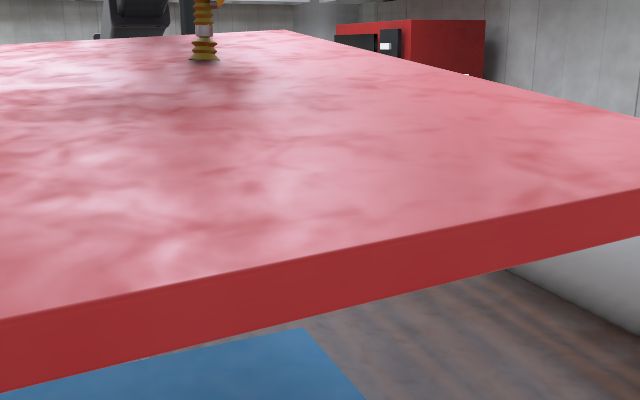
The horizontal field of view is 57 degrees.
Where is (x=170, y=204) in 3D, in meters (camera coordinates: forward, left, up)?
(0.182, 0.046, -0.001)

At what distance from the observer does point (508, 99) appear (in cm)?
31.8

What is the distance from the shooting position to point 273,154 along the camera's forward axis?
22.9 centimetres

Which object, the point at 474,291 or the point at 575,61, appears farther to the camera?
the point at 575,61

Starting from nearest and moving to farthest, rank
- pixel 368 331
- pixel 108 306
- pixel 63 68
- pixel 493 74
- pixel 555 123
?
1. pixel 108 306
2. pixel 555 123
3. pixel 63 68
4. pixel 368 331
5. pixel 493 74

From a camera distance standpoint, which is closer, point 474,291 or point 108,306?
point 108,306

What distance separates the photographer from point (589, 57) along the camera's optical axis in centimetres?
259.1

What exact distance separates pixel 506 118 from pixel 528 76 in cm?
288.4

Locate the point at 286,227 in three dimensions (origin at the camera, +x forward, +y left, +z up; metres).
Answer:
(0.165, 0.009, -0.008)

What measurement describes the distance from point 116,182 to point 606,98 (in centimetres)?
270.2

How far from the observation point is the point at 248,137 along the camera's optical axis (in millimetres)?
253

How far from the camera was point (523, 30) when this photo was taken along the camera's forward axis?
2938 mm

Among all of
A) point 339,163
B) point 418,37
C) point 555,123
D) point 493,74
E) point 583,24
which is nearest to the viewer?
point 339,163

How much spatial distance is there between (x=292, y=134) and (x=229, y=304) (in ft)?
0.414

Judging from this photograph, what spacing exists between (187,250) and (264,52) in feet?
1.242

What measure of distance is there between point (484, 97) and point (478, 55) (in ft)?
9.429

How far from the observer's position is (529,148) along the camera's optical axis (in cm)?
23.3

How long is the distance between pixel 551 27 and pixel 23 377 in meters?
3.003

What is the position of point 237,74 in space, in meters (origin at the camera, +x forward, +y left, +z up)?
(0.402, 0.056, 0.085)

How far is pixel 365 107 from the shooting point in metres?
0.304

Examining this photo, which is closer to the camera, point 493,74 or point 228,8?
point 493,74

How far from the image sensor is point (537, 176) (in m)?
0.202

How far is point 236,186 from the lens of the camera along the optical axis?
196 mm
